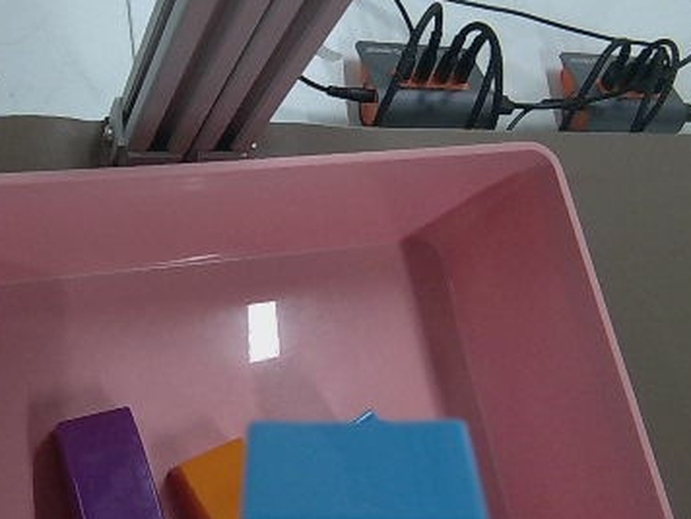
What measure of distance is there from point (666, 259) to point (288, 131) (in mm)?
248

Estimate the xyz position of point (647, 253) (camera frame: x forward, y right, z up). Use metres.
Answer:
(0.557, 0.181, 0.004)

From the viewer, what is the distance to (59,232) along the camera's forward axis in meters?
0.362

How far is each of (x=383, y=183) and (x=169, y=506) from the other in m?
0.170

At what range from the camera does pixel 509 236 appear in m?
0.443

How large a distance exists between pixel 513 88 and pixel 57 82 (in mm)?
345

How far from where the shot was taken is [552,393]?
42.7 centimetres

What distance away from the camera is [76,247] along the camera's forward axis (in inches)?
15.01

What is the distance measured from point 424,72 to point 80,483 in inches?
15.20

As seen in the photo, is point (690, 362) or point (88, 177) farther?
point (690, 362)

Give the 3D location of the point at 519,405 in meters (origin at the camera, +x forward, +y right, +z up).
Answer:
(0.448, 0.084, -0.071)

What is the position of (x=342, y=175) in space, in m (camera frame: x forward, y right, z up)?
(0.383, -0.001, 0.035)

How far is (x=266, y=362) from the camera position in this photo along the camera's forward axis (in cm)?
43.5

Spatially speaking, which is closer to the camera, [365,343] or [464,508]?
[464,508]

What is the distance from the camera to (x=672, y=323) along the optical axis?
1.795 feet

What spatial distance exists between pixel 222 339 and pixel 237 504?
0.086 metres

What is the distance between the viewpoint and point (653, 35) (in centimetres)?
78.5

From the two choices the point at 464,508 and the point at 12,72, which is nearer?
the point at 464,508

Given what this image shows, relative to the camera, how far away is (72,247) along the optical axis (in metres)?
0.381

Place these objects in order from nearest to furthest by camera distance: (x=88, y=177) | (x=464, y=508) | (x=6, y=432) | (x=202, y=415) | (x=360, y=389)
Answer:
(x=464, y=508) < (x=88, y=177) < (x=6, y=432) < (x=202, y=415) < (x=360, y=389)

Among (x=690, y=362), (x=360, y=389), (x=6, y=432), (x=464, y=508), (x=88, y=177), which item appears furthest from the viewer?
(x=690, y=362)

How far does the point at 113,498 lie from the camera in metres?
0.353

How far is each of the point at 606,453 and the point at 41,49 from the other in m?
0.408
